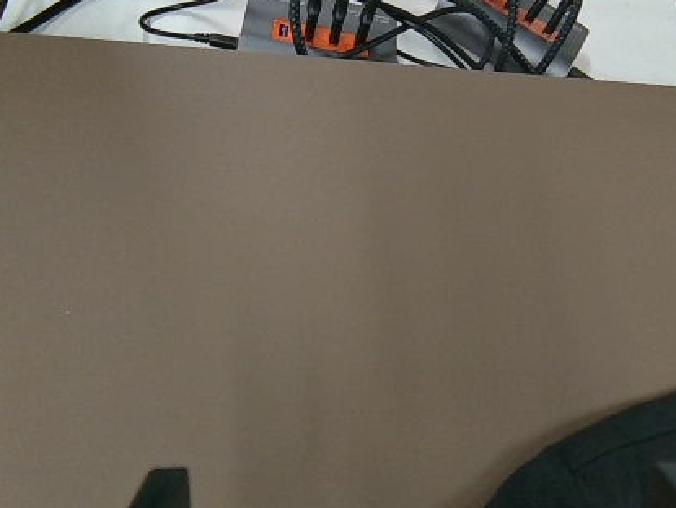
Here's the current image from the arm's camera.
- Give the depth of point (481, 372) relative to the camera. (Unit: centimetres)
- 29.1cm
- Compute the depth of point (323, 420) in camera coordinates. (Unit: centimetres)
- 27.7cm
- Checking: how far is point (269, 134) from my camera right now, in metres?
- 0.316m
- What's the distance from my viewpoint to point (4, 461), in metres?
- 0.259m
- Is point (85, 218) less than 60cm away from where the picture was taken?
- yes
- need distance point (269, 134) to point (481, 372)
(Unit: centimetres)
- 12.9cm
